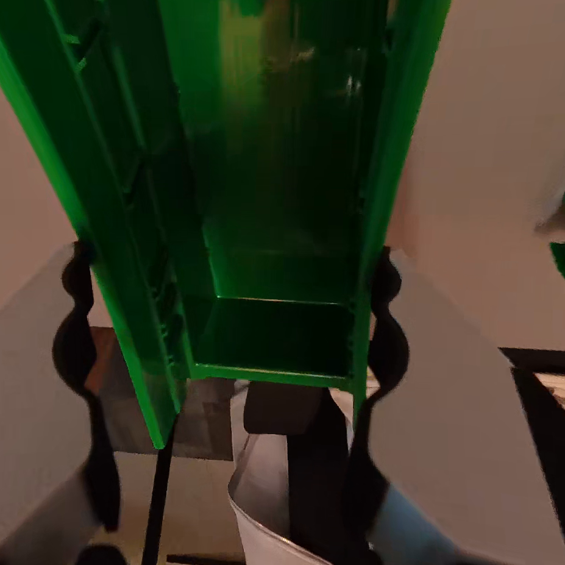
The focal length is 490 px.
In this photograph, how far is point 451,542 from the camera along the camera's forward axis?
0.209ft

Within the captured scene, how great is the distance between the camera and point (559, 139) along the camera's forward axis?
1.013ft

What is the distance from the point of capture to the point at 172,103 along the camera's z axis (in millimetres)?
189

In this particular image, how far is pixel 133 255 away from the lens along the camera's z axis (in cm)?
16.2

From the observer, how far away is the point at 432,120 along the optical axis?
29.9 cm

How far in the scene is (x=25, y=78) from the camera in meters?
0.104
